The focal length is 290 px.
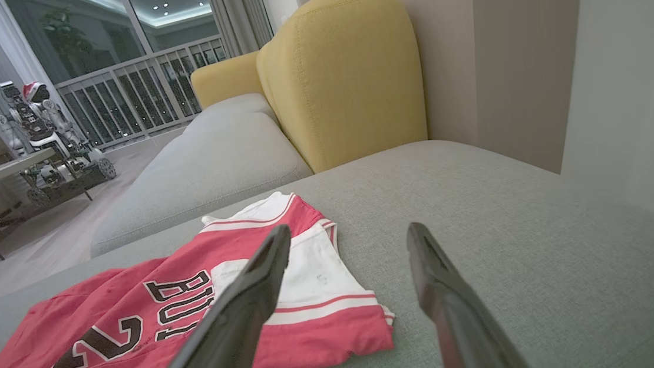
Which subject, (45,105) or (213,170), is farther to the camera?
(45,105)

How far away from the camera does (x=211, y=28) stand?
360.1cm

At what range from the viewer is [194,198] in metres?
0.73

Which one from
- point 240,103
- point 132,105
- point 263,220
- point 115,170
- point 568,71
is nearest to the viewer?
point 263,220

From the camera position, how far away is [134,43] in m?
3.56

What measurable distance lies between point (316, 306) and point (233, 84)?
287.8 cm

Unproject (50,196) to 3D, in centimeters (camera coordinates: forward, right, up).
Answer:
(247.2, -229.6, -10.1)

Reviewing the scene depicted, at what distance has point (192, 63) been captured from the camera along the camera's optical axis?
367.1 centimetres

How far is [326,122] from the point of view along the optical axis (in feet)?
2.31

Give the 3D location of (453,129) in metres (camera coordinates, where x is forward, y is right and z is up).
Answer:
(0.689, 0.302, 0.130)

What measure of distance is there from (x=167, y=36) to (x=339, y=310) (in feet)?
13.80

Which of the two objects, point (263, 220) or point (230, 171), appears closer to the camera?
point (263, 220)

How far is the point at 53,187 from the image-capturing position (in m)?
2.51

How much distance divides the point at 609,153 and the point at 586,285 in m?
0.54

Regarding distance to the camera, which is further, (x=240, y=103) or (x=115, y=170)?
(x=115, y=170)

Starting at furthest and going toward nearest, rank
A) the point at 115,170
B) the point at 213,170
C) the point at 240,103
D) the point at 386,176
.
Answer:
the point at 115,170 → the point at 240,103 → the point at 213,170 → the point at 386,176

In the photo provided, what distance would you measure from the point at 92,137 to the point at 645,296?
4.75m

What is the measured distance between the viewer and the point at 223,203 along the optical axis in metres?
0.71

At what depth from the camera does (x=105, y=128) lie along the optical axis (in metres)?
3.72

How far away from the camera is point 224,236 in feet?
1.23

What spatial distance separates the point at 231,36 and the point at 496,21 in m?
3.53

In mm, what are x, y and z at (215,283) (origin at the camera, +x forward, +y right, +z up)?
(316, -122, -109)

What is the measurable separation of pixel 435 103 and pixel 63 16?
14.537 feet
